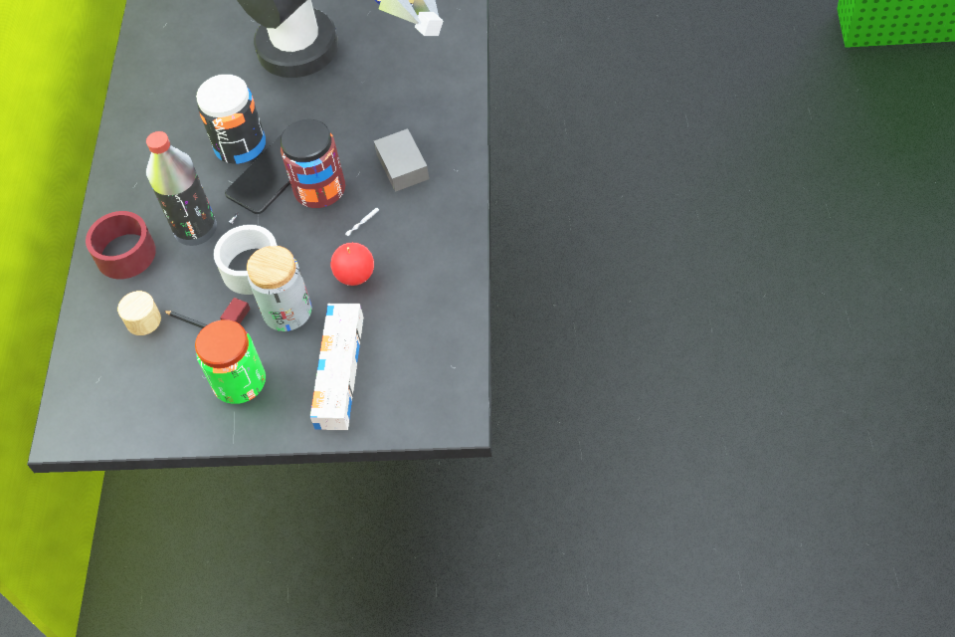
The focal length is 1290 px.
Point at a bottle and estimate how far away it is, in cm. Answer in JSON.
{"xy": [179, 192], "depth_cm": 184.5}
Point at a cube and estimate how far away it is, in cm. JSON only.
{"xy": [429, 24], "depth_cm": 182.9}
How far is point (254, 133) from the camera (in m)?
1.993
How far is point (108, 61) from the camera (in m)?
2.707
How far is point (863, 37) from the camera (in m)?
3.015
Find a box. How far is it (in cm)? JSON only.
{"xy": [337, 367], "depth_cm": 176.5}
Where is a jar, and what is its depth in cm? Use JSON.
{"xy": [279, 288], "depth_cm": 176.1}
